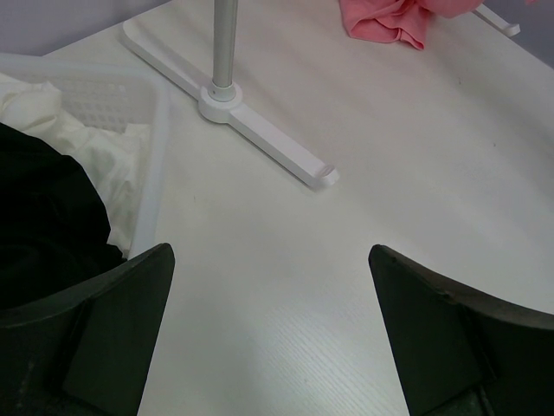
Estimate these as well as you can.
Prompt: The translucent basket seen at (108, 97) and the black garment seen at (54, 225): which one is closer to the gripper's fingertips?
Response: The black garment

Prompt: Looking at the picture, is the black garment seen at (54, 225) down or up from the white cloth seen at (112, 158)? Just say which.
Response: Down

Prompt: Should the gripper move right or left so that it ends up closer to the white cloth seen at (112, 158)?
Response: Left

